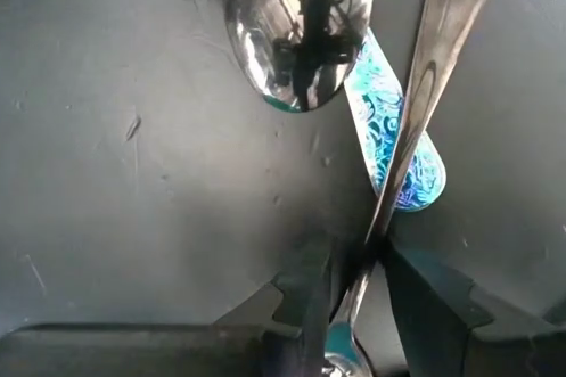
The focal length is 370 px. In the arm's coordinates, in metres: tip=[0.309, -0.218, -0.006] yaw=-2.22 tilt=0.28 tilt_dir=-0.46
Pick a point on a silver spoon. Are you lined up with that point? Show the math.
Silver spoon: at (276, 34)
Where the gripper would land: (356, 244)
Error right in the picture ≈ -0.022 m
Error up in the picture ≈ 0.061 m
Picture right, in the arm's axes = (cos(yaw), sin(yaw)) = (cos(-2.22), sin(-2.22)) = (-0.605, -0.797)
Picture up, in the arm's axes = (-sin(yaw), cos(yaw)) = (0.797, -0.605)
Move = error right * picture right + error up * picture up = -0.022 * (-0.605, -0.797) + 0.061 * (0.797, -0.605) = (0.062, -0.019) m
Target = tip + move = (0.309, -0.218) + (0.062, -0.019) = (0.371, -0.237) m
Distance to move = sqrt(0.062^2 + (-0.019)^2) = 0.065 m
Lined up (within 0.02 m)? 0.065 >= 0.02, so no
